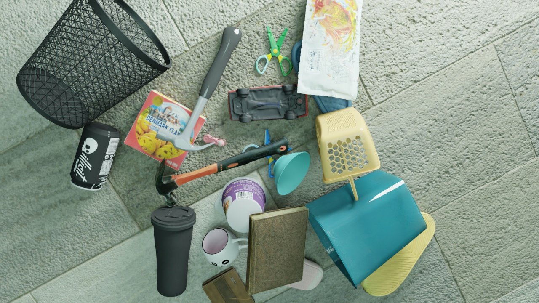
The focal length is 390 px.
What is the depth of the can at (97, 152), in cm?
90.1
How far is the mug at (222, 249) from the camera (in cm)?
96.0
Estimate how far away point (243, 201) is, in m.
0.868
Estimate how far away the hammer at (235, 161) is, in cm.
93.0
